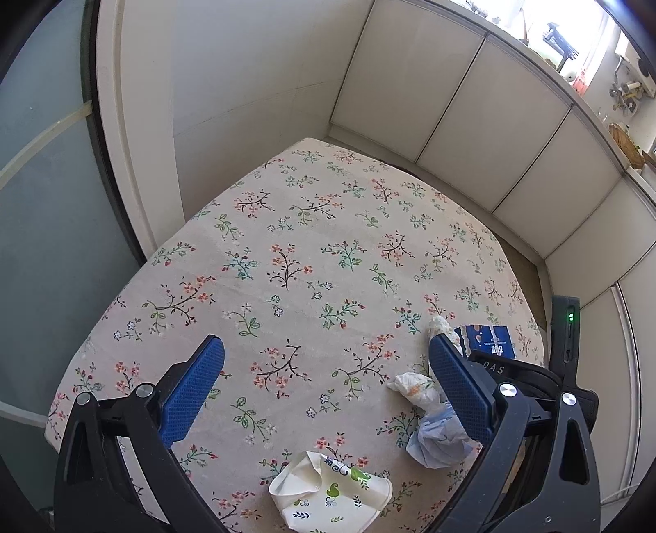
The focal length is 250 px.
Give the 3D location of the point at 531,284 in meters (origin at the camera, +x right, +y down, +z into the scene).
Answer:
(0.933, 0.073, 0.881)

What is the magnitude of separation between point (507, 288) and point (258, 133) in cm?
64.7

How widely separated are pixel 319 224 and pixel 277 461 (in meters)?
0.277

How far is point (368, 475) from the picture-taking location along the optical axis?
6.01 inches

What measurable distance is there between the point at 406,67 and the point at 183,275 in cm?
93.4

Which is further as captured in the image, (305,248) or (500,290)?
(500,290)

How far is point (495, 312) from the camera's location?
0.340m

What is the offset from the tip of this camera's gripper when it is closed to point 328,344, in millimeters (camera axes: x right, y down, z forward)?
(1, 41, 115)

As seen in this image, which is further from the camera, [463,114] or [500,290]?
[463,114]

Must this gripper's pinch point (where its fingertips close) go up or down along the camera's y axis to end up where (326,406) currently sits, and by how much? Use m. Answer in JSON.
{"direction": "down", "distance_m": 0.093}

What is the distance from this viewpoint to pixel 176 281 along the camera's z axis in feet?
0.758

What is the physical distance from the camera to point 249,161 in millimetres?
587

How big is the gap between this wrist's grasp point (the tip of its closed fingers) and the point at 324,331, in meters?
0.125

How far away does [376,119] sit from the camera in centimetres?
86.0

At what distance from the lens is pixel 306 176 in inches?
15.09

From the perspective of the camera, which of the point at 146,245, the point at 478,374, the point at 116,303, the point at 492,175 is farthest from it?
the point at 492,175

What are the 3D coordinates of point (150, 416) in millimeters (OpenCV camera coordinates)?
(-52, 44, 51)

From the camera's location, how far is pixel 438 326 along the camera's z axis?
27.6 centimetres

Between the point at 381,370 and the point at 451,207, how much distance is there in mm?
359

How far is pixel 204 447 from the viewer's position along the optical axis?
157 millimetres

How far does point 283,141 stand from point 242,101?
28.6 cm

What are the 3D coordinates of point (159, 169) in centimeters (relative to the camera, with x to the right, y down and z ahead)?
(-17.5, -10.3, 20.7)

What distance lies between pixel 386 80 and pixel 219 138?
2.220 ft

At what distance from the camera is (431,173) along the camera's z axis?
931 millimetres

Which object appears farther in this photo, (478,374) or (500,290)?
(500,290)

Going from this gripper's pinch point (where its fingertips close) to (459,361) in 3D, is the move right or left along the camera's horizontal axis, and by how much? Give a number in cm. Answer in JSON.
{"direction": "right", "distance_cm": 5.1}

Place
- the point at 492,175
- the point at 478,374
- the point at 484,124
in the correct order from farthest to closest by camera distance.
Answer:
the point at 492,175, the point at 484,124, the point at 478,374
